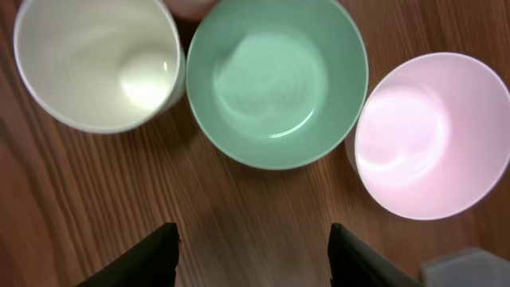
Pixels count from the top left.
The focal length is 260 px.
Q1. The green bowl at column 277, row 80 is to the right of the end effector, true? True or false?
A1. True

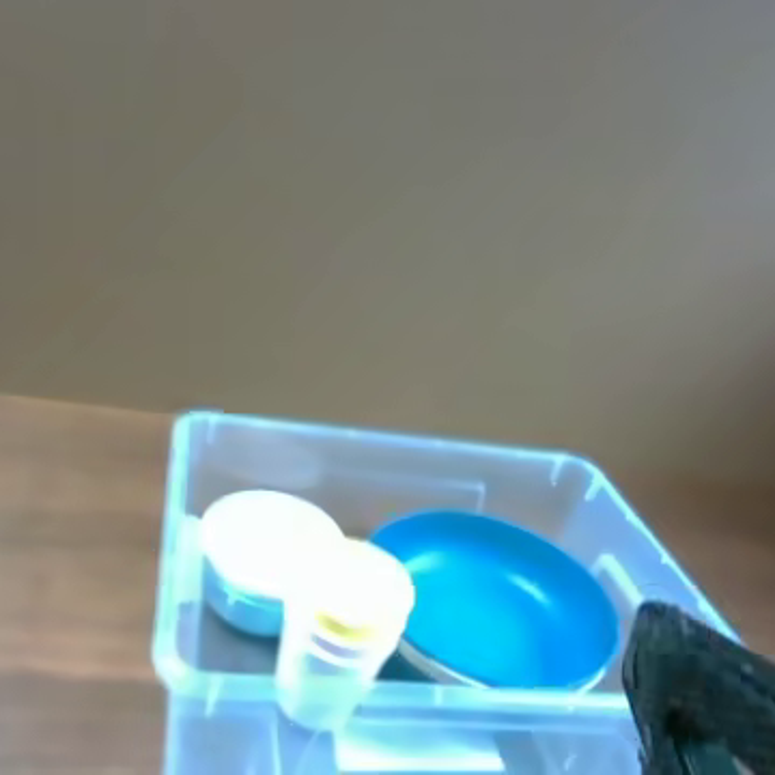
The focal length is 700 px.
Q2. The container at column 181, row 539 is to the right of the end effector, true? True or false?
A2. False

